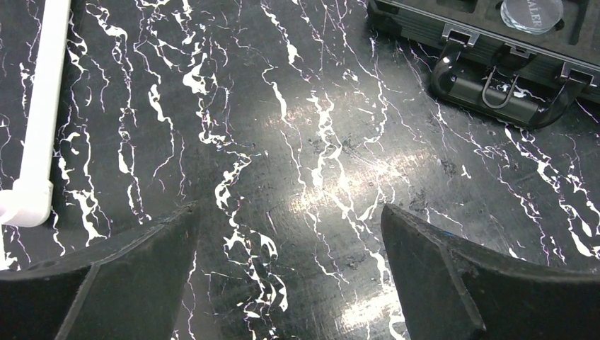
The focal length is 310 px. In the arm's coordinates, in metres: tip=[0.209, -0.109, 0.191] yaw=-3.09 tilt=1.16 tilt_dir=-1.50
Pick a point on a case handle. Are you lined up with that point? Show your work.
Case handle: pixel (499, 88)
Where the gripper would land if lowered vertically: (300, 237)
Error right in the image ≈ 0.233 m
Error up in the image ≈ 0.167 m
Image right, in the arm's axes = (cos(yaw), sin(yaw)) = (cos(-3.09), sin(-3.09)) = (-0.999, -0.052)
Image up, in the arm's axes = (-sin(yaw), cos(yaw)) = (0.052, -0.999)
Move = error right * image right + error up * image up = 0.233 * (-0.999, -0.052) + 0.167 * (0.052, -0.999) = (-0.224, -0.179) m
Goal = tip + move = (0.209, -0.109) + (-0.224, -0.179) = (-0.015, -0.288) m
Length of the move = sqrt((-0.224)^2 + (-0.179)^2) = 0.287 m
Lined up (within 0.02 m)? 0.287 >= 0.02, so no
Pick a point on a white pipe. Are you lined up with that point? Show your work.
White pipe: pixel (39, 113)
Where the gripper would land if lowered vertically: (300, 237)
Error right in the image ≈ -0.298 m
Error up in the image ≈ 0.137 m
Image right, in the arm's axes = (cos(yaw), sin(yaw)) = (cos(-3.09), sin(-3.09)) = (-0.999, -0.052)
Image up, in the arm's axes = (-sin(yaw), cos(yaw)) = (0.052, -0.999)
Move = error right * image right + error up * image up = -0.298 * (-0.999, -0.052) + 0.137 * (0.052, -0.999) = (0.305, -0.121) m
Goal = tip + move = (0.209, -0.109) + (0.305, -0.121) = (0.514, -0.230) m
Length of the move = sqrt(0.305^2 + (-0.121)^2) = 0.328 m
Lined up (within 0.02 m)? 0.328 >= 0.02, so no
